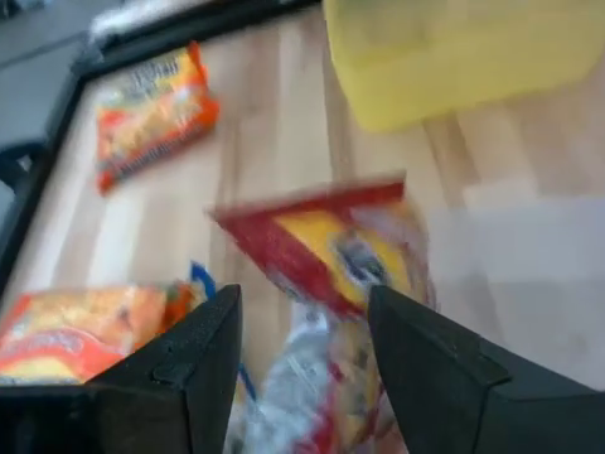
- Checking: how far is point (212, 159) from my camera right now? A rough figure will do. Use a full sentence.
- Looking through the camera, point (212, 159) is about 37 centimeters away.
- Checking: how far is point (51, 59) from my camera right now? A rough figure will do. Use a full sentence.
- Looking through the camera, point (51, 59) is about 271 centimeters away.
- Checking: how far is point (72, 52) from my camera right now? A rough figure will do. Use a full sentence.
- Looking through the camera, point (72, 52) is about 264 centimeters away.
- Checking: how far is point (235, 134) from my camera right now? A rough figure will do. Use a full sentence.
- Looking through the camera, point (235, 134) is about 38 centimeters away.
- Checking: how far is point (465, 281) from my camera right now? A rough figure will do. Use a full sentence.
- Looking through the camera, point (465, 281) is about 25 centimeters away.
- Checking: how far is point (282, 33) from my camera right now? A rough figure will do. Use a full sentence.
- Looking through the camera, point (282, 33) is about 45 centimeters away.
